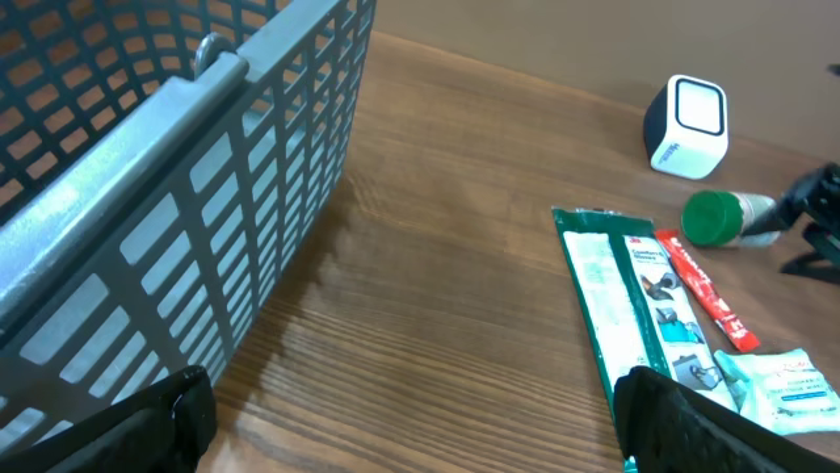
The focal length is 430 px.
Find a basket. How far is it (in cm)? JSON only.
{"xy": [179, 99], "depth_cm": 13.7}
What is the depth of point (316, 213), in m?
0.418
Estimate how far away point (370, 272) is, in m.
0.425
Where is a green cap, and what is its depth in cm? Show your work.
Location: (713, 214)
Edge pixels: (681, 218), (742, 218)
Size in the image = 742 − 681 = 61 px
True size ≈ 7.0 cm
Depth = focal length × true size / size in the image = 430 × 7.0 / 61 = 49.3 cm
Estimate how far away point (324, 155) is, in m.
0.334
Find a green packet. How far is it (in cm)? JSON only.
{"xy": [643, 327], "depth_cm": 42.8}
